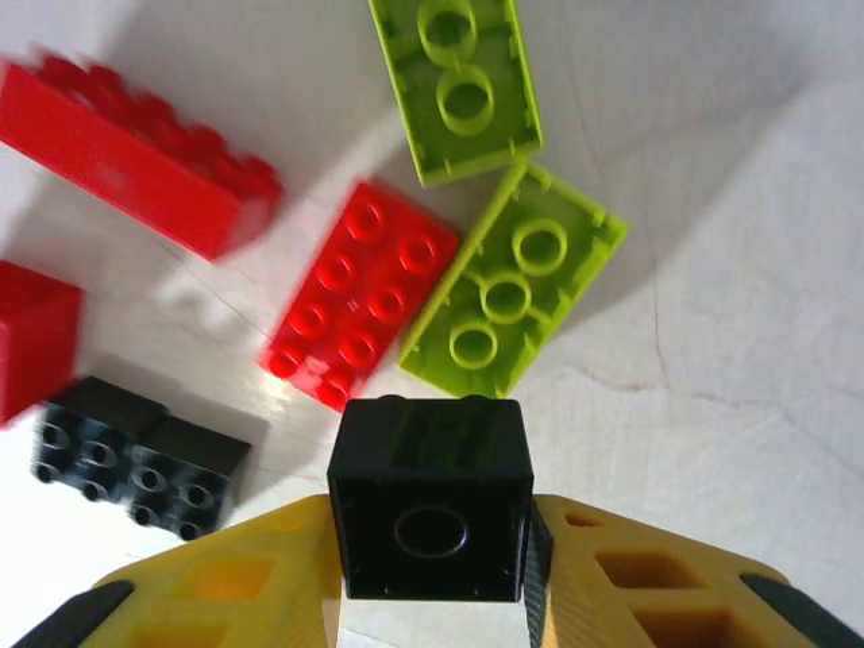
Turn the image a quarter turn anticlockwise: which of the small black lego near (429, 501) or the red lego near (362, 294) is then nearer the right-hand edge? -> the small black lego
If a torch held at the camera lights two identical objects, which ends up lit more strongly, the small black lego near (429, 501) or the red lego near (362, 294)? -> the small black lego
